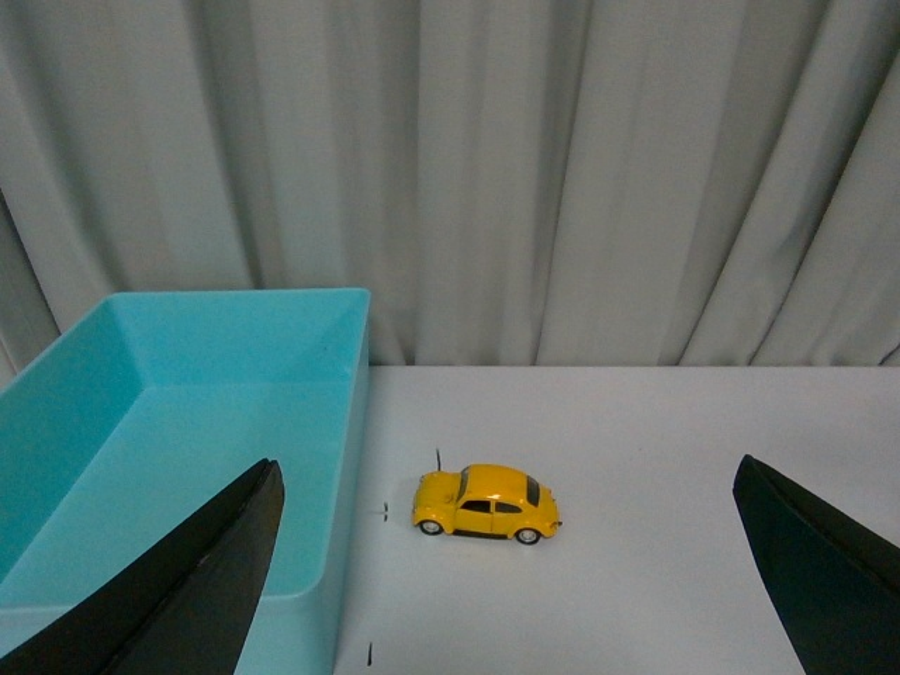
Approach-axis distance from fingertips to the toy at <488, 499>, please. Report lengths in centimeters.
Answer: roughly 21 centimeters
